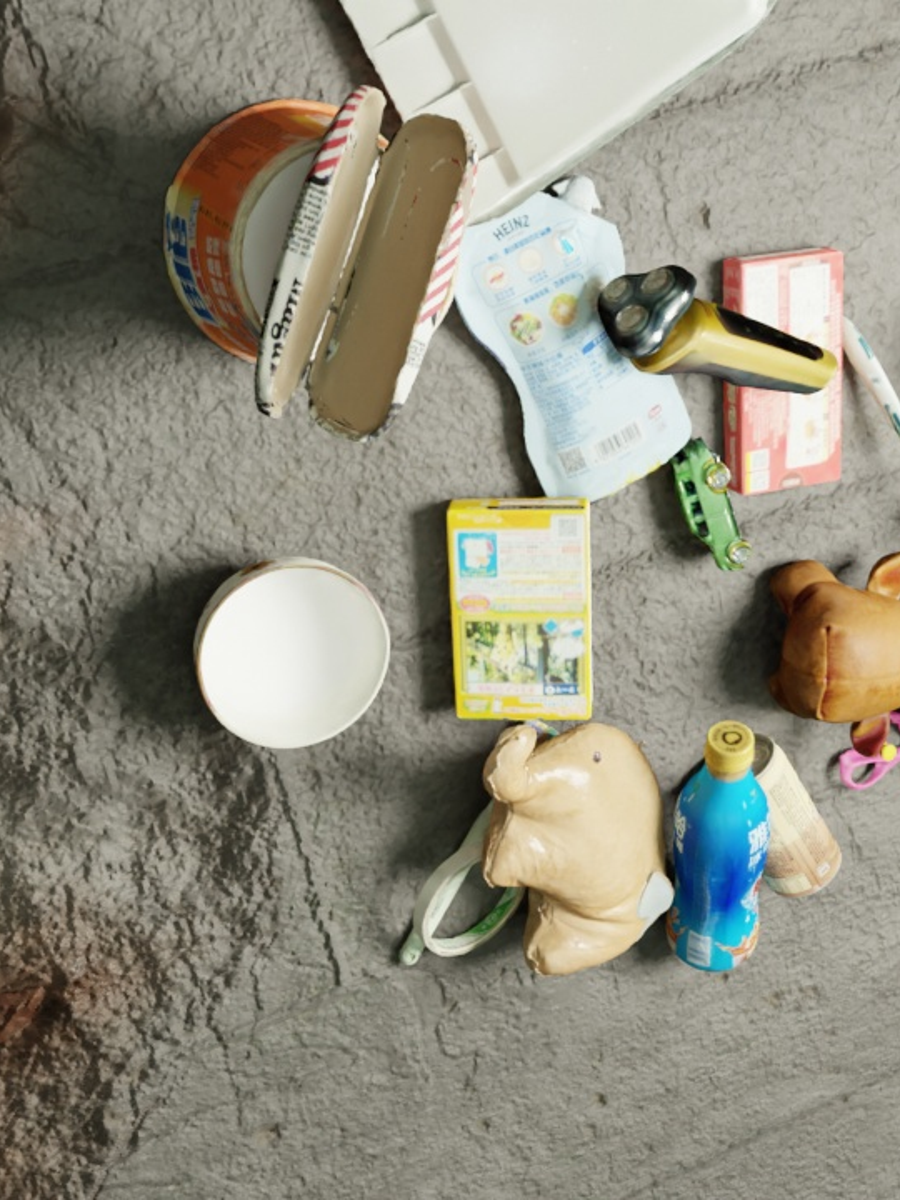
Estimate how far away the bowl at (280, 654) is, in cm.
90.3
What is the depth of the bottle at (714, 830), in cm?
102.4
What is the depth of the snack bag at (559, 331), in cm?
92.5
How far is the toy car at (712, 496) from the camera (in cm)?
99.3
